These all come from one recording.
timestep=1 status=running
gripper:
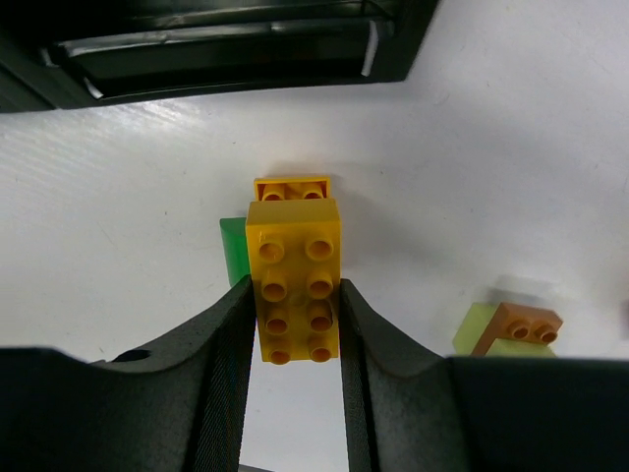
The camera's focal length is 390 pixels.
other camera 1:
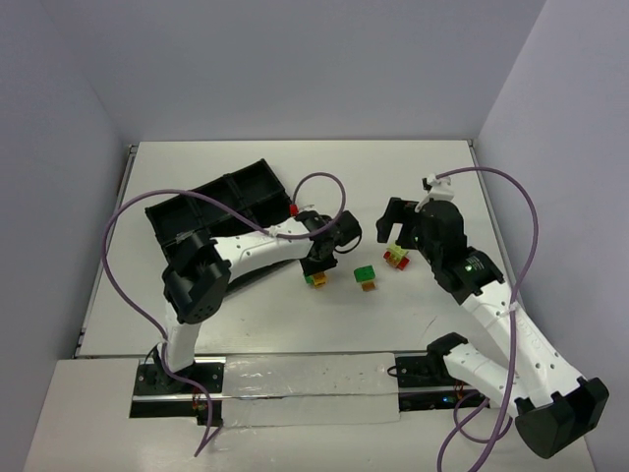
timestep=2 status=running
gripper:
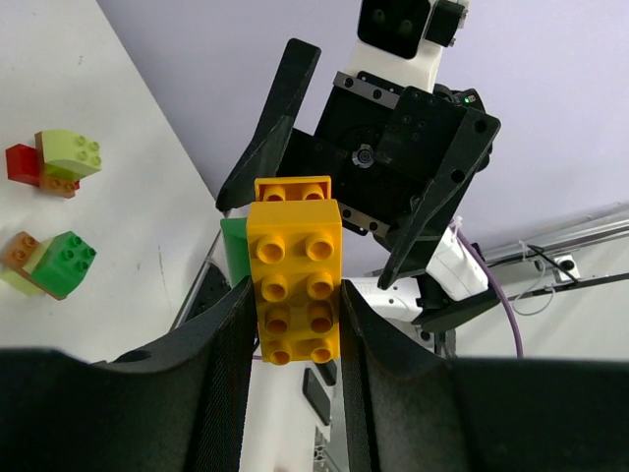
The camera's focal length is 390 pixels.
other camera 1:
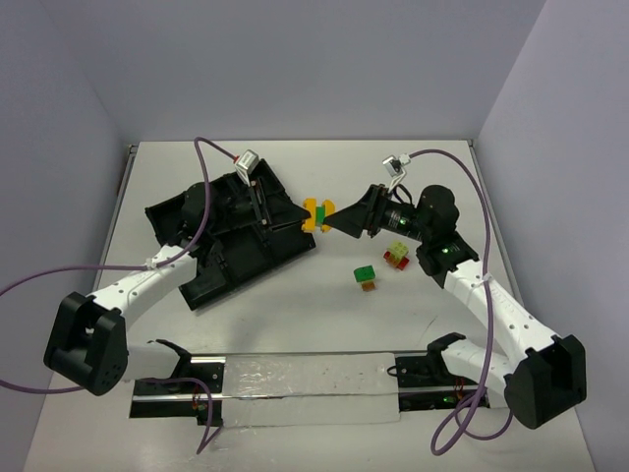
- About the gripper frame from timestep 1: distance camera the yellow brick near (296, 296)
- Approximately 13.5 centimeters.
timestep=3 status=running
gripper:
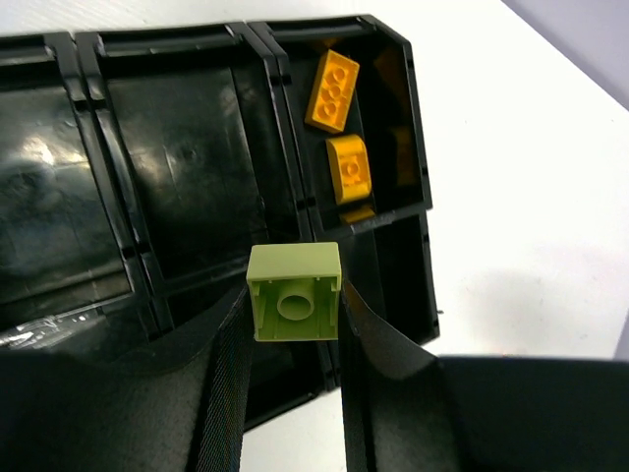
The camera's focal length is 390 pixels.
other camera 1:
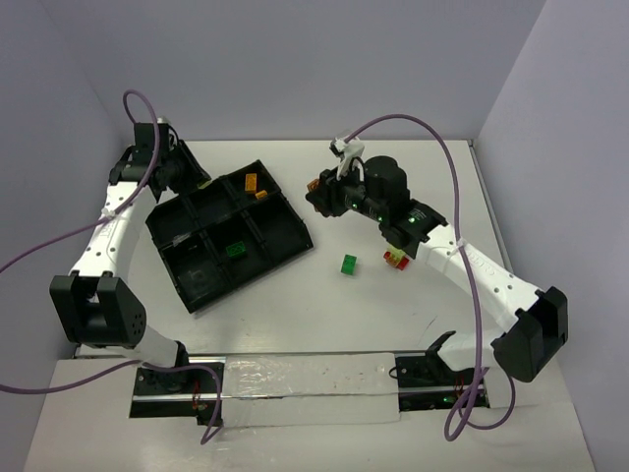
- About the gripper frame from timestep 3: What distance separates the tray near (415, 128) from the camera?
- 32.7 centimeters.
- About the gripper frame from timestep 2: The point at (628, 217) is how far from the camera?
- It's about 76.2 centimeters away.
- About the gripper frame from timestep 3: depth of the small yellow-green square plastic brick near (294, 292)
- It's 12.9 centimeters away.
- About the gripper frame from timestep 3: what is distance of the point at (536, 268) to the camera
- Roughly 55.4 centimeters from the viewpoint.
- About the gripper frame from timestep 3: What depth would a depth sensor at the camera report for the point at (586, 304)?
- I'd estimate 62.8 centimeters.
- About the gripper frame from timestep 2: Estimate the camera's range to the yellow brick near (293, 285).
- 13.3 centimeters, roughly.
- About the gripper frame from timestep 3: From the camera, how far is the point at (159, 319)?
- 25.9 centimeters.
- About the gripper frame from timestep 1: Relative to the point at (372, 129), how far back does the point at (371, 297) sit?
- Looks like 4.4 centimeters.
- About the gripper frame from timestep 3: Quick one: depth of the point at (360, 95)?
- Its depth is about 37.8 centimeters.
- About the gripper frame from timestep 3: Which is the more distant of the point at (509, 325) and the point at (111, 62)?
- The point at (509, 325) is the farther one.
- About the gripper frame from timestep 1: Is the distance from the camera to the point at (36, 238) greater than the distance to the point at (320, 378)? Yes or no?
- No
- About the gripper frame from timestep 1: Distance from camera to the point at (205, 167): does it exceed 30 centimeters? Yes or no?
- No
